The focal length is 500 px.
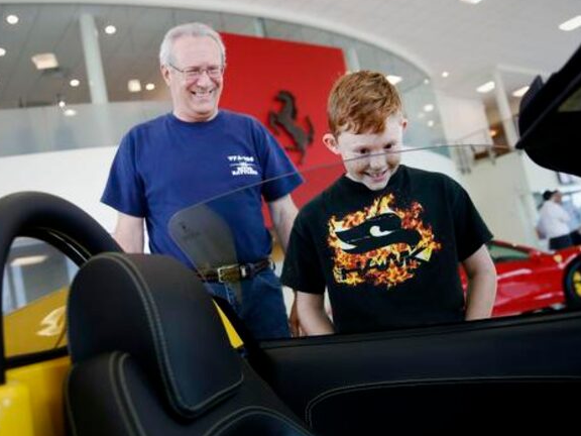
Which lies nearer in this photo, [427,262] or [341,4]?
[427,262]

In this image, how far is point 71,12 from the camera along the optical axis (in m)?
6.97

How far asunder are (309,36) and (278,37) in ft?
2.37

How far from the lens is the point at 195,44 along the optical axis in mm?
1805

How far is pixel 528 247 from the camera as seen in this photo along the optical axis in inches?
47.5

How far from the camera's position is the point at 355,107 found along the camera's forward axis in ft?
3.81

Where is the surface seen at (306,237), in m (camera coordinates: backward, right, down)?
(-1.18, 0.04, 0.05)

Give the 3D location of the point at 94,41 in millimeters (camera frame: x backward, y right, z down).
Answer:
(-7165, -2811, -2513)

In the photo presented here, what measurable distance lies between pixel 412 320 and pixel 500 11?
10.6 meters

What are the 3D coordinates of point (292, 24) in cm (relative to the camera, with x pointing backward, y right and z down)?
(-872, 1, -327)

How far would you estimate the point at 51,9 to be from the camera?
6827mm

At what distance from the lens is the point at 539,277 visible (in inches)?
55.5

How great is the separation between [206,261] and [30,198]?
56 centimetres

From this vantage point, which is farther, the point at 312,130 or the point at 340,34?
the point at 340,34

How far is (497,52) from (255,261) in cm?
1272

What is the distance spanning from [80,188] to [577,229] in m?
5.97

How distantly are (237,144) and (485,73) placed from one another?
1286cm

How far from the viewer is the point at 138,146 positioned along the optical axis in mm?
1785

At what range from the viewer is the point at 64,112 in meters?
6.56

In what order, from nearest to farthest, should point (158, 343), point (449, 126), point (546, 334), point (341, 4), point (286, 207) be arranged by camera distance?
point (158, 343)
point (546, 334)
point (286, 207)
point (341, 4)
point (449, 126)

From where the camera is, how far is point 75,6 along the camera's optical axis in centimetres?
696

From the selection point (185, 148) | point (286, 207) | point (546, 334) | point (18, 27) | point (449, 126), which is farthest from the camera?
point (449, 126)

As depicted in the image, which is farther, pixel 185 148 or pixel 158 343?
pixel 185 148
